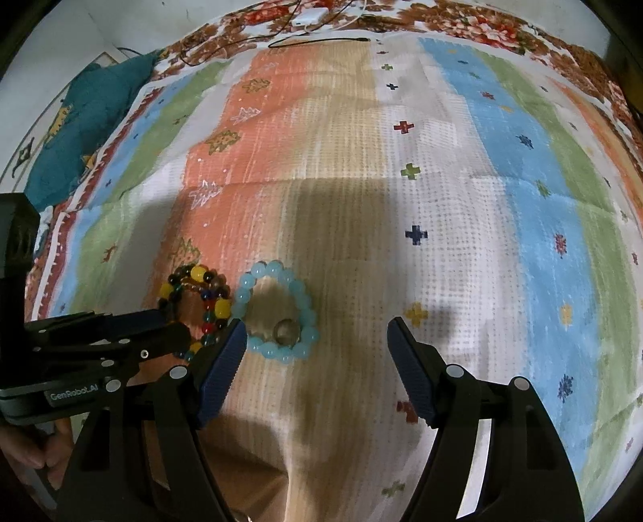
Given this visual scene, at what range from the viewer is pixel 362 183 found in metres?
0.191

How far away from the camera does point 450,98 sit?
209 millimetres

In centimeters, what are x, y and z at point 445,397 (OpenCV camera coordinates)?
(4.1, 4.4, 6.6)

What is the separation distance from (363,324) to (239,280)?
0.309ft

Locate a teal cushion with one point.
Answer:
[80, 120]

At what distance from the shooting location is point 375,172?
0.193m

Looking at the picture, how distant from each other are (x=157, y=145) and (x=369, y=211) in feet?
1.104

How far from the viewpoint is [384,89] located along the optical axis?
246mm

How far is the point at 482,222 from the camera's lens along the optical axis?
156 mm

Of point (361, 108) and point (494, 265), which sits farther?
point (361, 108)

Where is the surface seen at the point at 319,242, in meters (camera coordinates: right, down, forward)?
(-0.001, -0.015, 0.178)

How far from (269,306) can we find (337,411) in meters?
0.083

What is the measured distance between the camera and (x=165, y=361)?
0.525ft

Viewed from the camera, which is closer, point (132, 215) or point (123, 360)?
point (123, 360)

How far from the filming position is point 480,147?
17.9cm

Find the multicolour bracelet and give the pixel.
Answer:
(222,307)

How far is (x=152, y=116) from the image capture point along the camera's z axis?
0.348m

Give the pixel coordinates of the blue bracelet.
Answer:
(299, 289)

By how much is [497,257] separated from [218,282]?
0.685ft

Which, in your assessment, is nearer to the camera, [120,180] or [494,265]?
[494,265]

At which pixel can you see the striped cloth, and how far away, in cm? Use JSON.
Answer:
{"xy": [482, 240], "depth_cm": 15.2}
